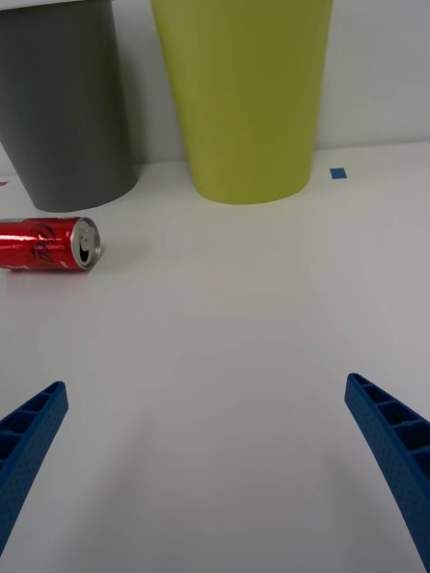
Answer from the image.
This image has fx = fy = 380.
What's the distance from my viewpoint to the spot at pixel (29, 566)?

18.0 cm

What's the distance from my viewpoint to the spot at pixel (139, 52)?

52.5 cm

What's the distance from my viewpoint to the spot at pixel (307, 20)?

34.7 cm

What's the distance from my viewpoint to the spot at pixel (220, 317)?

30.7 cm

What's the distance from my viewpoint to the spot at pixel (32, 29)?

36.7 cm

